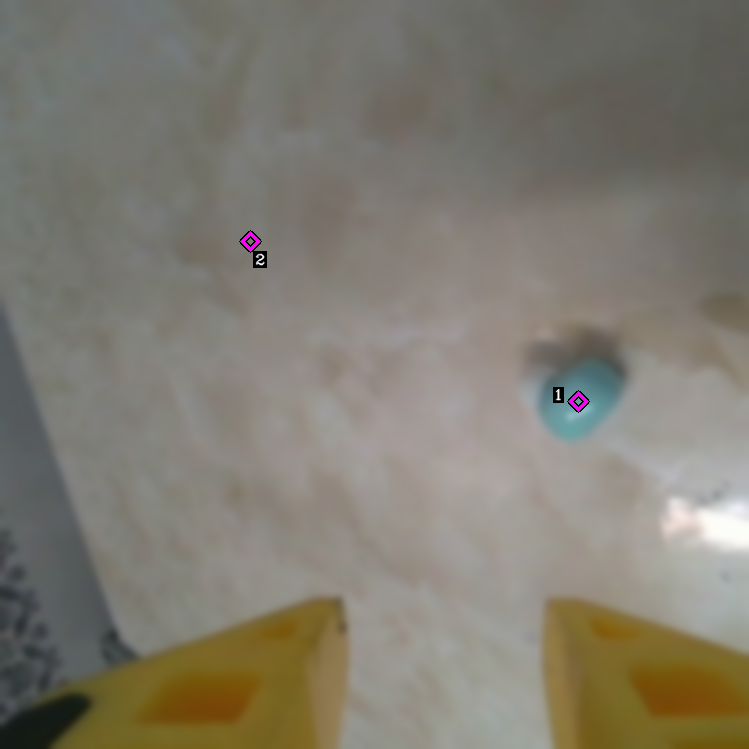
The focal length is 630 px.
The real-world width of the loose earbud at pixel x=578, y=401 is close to 2.0 centimetres.
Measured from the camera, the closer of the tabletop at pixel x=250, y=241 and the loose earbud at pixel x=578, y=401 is the loose earbud.
